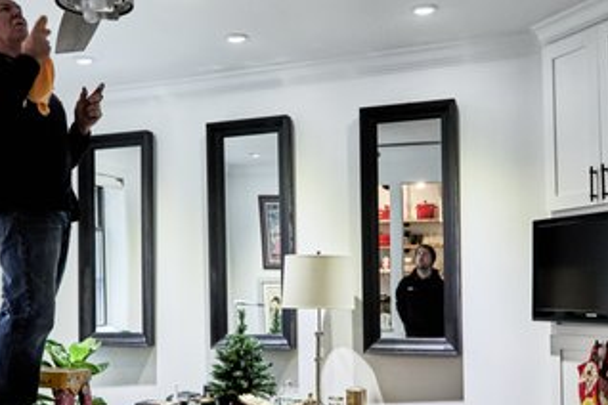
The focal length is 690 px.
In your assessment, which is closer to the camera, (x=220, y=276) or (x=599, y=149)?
(x=599, y=149)

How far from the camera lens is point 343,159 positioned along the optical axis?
13.1ft

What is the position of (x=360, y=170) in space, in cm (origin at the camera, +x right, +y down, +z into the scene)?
(31, -17, 393)

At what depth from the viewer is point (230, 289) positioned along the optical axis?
413cm

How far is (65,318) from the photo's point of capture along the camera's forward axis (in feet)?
14.7

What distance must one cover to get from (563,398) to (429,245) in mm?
1017

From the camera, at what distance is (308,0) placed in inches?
126

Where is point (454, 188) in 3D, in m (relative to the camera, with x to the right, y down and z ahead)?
(0.80, -0.07, 3.75)

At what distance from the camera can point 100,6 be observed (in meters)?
2.30

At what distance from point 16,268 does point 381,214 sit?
2.25 m

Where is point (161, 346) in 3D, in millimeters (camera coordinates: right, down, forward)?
(-890, 901, 4225)

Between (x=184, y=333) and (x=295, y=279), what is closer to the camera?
(x=295, y=279)

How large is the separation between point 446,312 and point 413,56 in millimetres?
1399

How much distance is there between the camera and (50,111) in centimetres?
210

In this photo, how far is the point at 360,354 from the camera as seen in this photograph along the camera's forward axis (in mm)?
3834

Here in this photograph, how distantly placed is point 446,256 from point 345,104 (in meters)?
1.05

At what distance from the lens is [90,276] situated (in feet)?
14.5

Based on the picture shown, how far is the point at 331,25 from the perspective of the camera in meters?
3.52

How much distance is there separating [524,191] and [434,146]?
1.74 feet

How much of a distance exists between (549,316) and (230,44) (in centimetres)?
213
